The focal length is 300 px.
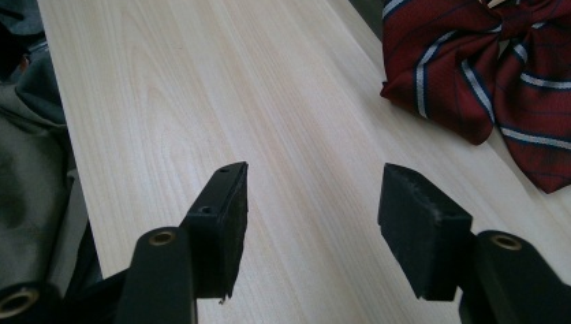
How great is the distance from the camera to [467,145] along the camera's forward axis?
6.91 inches

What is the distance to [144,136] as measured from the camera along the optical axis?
8.17 inches

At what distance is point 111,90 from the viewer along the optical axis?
22.3cm

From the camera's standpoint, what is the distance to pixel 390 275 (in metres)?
0.16

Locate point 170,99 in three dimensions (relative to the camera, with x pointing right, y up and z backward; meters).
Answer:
(-0.083, 0.045, -0.213)

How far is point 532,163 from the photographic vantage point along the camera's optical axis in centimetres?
16.2

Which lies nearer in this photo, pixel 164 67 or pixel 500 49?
pixel 500 49

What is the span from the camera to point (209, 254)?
0.07 meters

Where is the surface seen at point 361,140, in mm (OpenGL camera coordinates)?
(47, 14, -185)

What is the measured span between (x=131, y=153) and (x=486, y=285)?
8.24 inches

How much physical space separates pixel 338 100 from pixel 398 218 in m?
0.12

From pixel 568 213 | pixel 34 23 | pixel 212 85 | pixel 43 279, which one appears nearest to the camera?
pixel 568 213

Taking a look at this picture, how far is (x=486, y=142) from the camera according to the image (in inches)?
6.87

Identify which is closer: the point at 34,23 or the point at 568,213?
the point at 568,213

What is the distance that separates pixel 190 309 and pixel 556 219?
0.638ft

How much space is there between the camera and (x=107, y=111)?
8.58 inches

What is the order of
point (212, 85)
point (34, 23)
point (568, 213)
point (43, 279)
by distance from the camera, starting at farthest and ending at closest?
point (34, 23) → point (43, 279) → point (212, 85) → point (568, 213)

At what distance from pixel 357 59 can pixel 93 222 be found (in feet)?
0.68

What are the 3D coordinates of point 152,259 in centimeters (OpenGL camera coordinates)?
(-2.8, -2.1, -6.3)

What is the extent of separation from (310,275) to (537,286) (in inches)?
4.88

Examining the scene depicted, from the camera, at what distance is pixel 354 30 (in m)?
0.21

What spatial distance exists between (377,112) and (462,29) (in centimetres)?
6.1
